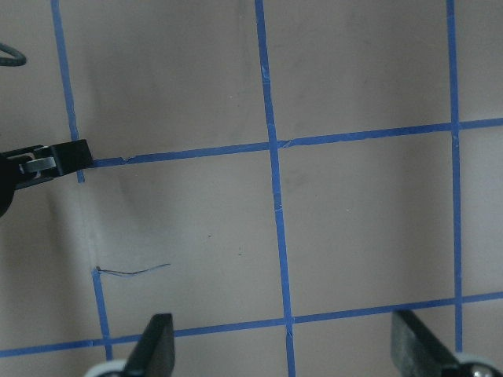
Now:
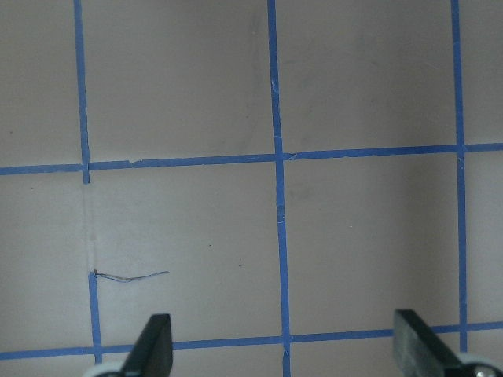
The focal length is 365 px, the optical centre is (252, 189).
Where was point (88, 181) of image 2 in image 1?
[82, 180]
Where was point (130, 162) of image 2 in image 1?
[124, 158]
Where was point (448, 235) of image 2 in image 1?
[443, 213]
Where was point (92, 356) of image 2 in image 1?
[102, 347]
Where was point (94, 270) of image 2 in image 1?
[97, 267]
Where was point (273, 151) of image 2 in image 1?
[266, 140]
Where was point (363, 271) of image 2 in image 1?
[361, 252]
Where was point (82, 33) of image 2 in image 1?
[62, 26]
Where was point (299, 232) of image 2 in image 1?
[297, 218]
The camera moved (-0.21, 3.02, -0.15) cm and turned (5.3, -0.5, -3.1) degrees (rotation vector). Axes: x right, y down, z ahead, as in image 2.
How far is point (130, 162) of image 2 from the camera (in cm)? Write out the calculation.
In image 1: (124, 158)
Lens distortion: small
Corrected for the turn = (124, 158) rotated by (-5.3, 0.5, 3.1) degrees = (129, 185)
Shift in y = 185 - 162 = 23 px
Pixels from centre = 185 - 189 = -4 px
Depth = (focal length * move down - pixels from centre * move ahead) / shift = (365 * 3.02 - (-4) * (-0.15)) / 23 = (1102.3 - 0.6) / 23 = 1101.7 / 23 = 47.9 cm
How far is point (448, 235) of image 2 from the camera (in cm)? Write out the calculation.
In image 1: (443, 213)
Lens distortion: small
Corrected for the turn = (443, 213) rotated by (-5.3, 0.5, 3.1) degrees = (447, 258)
Shift in y = 258 - 235 = 23 px
Pixels from centre = 258 - 189 = 69 px
Depth = (focal length * move down - pixels from centre * move ahead) / shift = (365 * 3.02 - 69 * (-0.15)) / 23 = (1102.3 - (-10.35)) / 23 = 1112.65 / 23 = 48.4 cm
